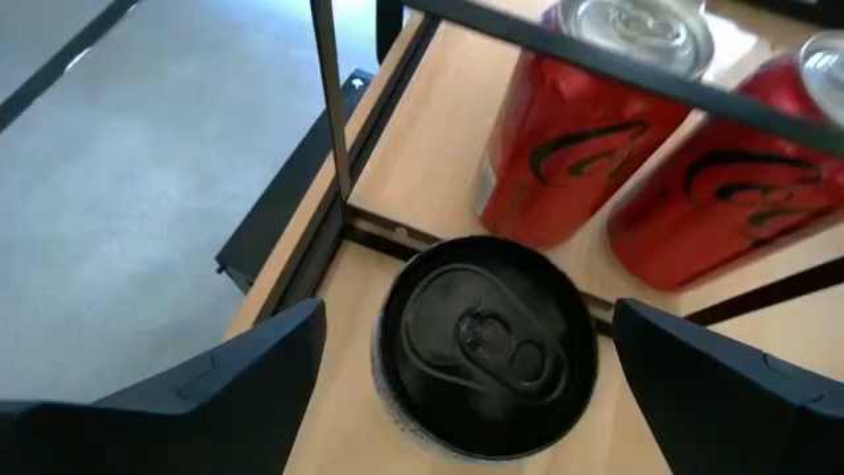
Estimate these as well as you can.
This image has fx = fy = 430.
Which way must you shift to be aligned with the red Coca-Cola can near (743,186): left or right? Right
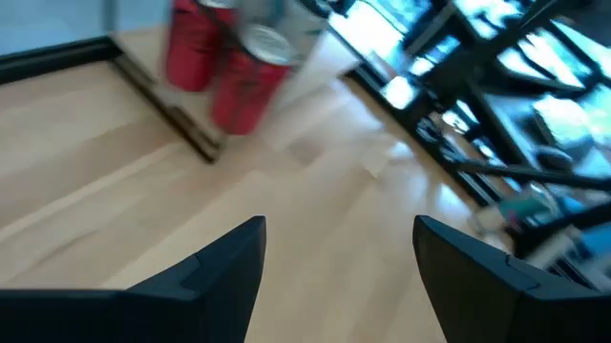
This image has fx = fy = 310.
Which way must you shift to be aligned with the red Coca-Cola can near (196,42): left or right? Left
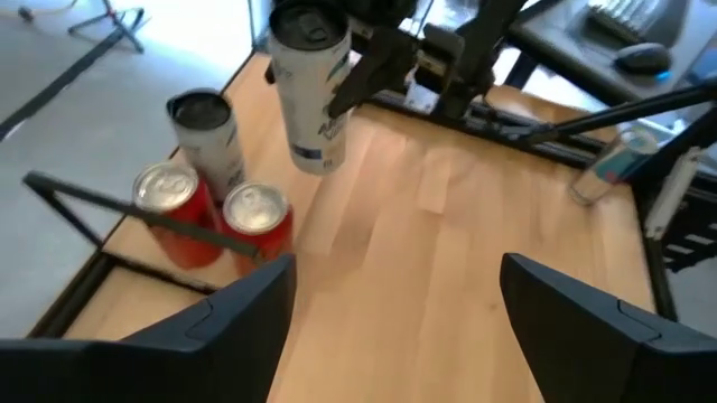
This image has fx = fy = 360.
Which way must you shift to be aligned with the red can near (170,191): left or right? Left
